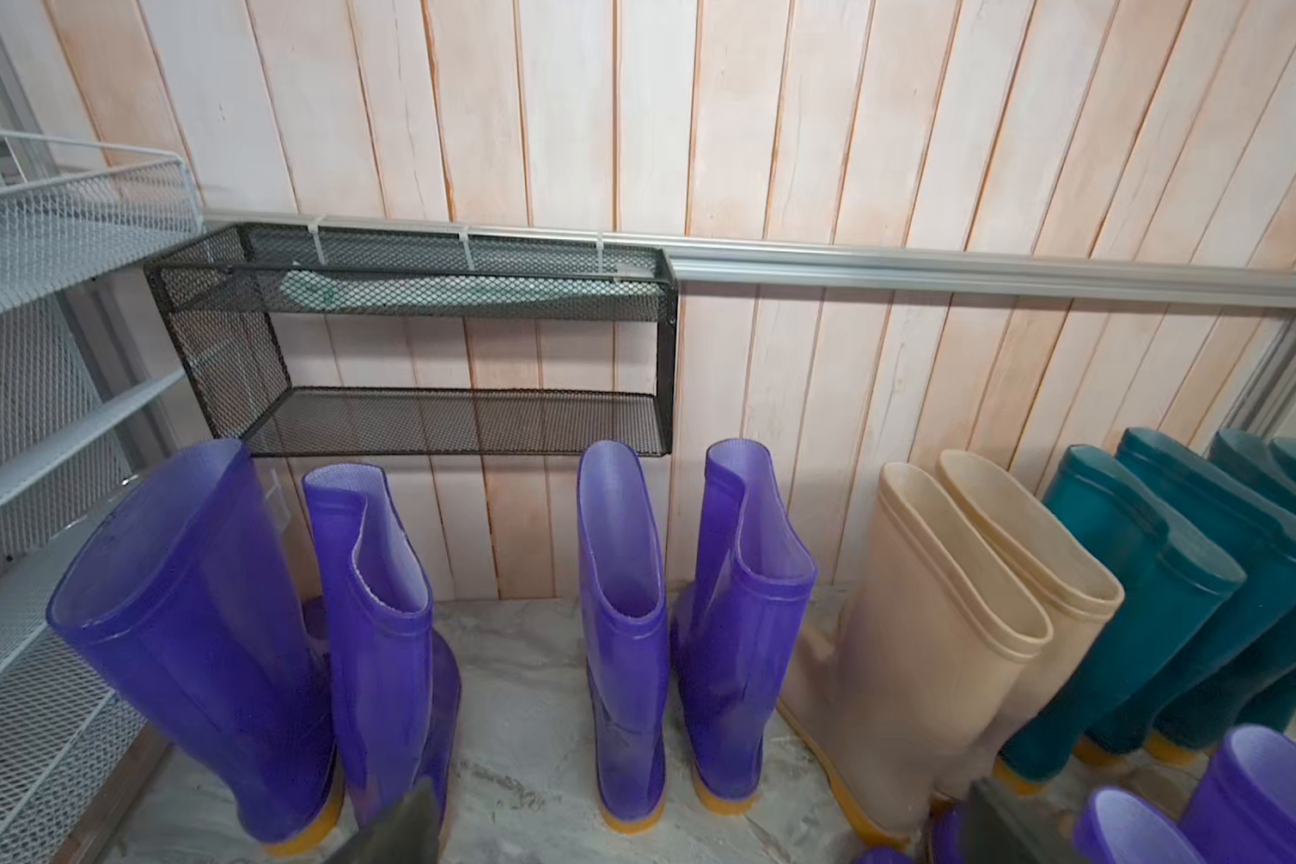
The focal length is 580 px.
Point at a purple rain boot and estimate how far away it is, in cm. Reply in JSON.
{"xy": [740, 610], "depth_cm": 35.2}
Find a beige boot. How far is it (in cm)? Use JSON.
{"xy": [895, 693], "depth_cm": 40.3}
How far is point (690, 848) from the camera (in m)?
0.466
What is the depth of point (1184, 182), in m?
0.563
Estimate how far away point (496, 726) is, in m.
0.542
